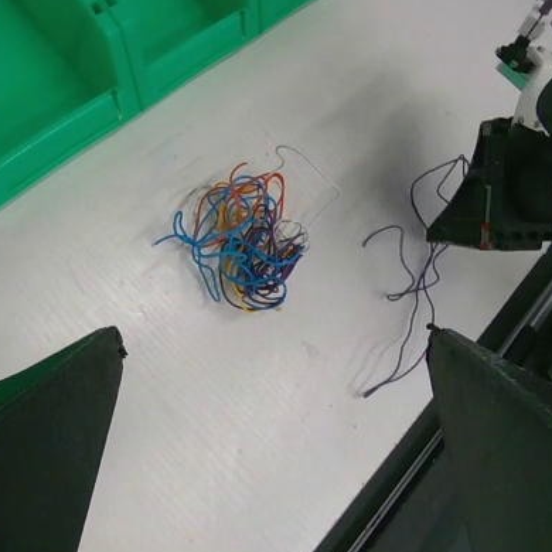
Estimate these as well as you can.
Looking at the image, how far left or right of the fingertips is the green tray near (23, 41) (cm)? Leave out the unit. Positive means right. -17.3
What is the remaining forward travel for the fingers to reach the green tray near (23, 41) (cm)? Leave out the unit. 27.9
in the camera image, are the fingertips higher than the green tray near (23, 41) no
